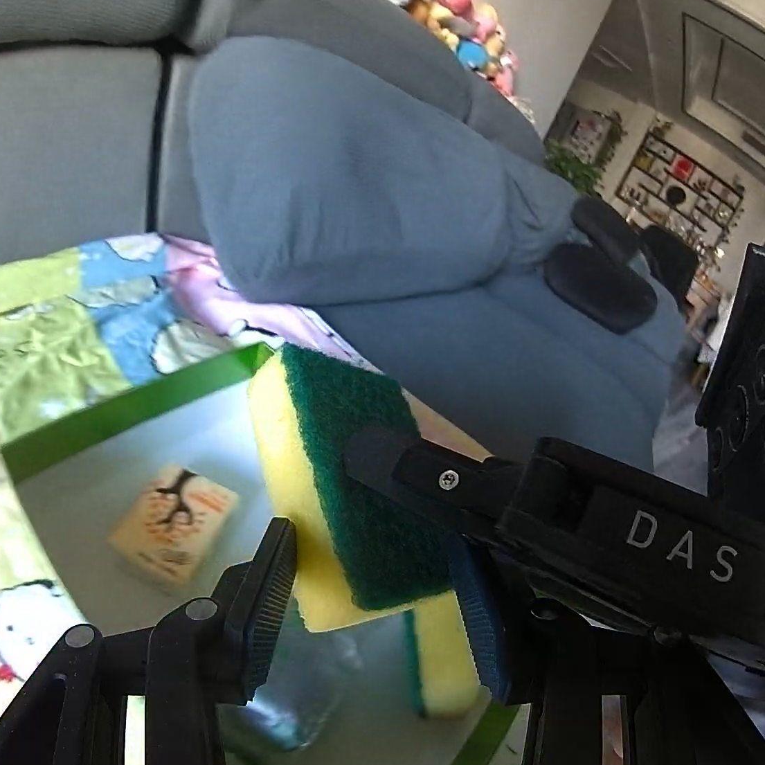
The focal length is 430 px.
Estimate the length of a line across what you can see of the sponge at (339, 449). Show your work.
True size ≈ 7.8 cm
Opposite edges: (318, 352), (377, 616)
Size in the image = √((377 - 318)² + (616 - 352)²) = 271 px
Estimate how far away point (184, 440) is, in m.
0.282
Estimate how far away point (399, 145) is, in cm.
48.5
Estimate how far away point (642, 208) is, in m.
3.119
